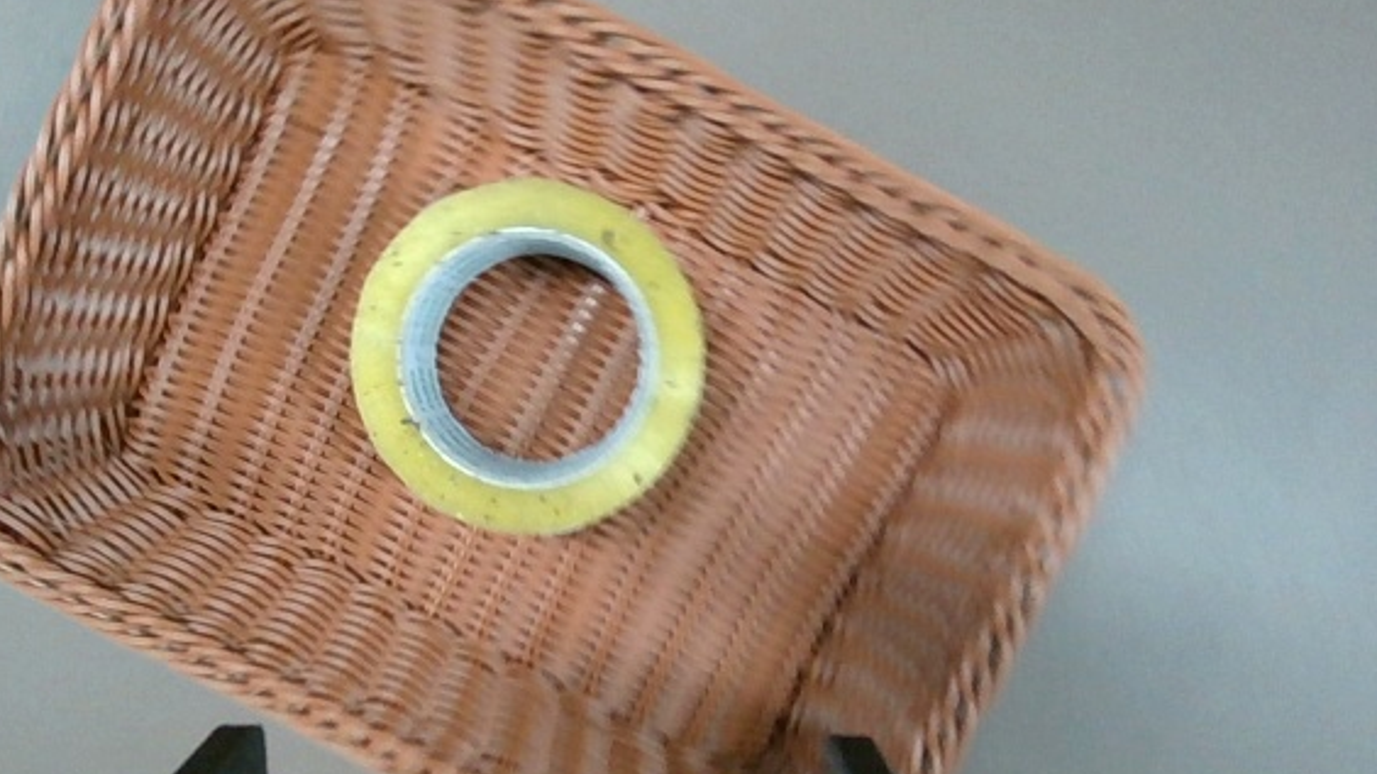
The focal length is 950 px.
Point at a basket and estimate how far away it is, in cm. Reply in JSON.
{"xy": [89, 321], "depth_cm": 32.3}
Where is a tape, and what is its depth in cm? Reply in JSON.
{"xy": [386, 357], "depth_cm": 29.8}
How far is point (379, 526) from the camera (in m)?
0.35
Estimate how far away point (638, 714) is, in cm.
35.9
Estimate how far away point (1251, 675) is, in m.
0.37
